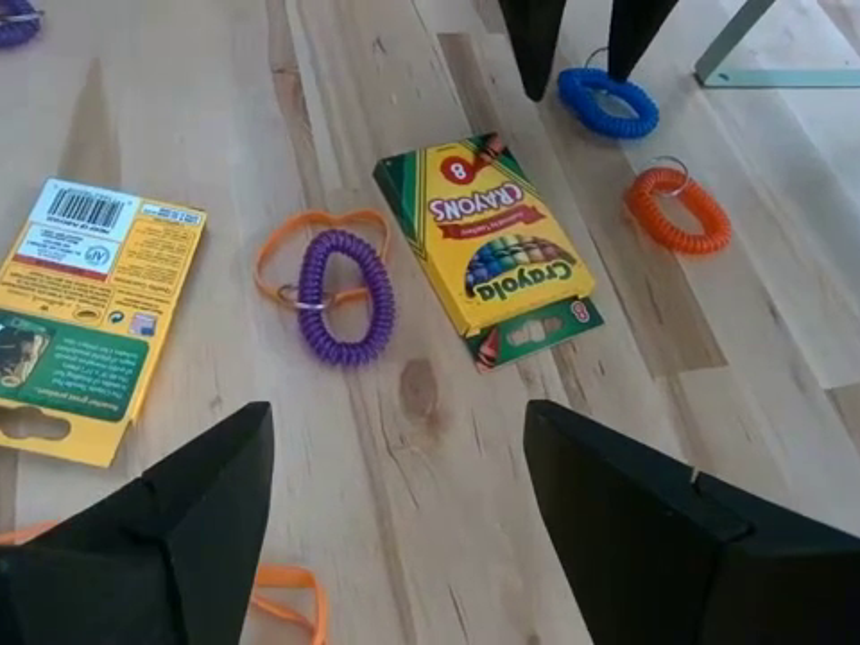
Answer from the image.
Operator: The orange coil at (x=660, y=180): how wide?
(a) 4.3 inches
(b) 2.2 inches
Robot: b
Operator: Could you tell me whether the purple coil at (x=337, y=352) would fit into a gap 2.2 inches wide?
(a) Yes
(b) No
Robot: a
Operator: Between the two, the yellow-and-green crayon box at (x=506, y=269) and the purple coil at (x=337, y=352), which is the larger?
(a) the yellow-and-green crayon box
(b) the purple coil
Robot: a
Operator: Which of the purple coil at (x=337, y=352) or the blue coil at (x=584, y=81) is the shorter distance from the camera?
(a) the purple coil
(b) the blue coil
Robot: a
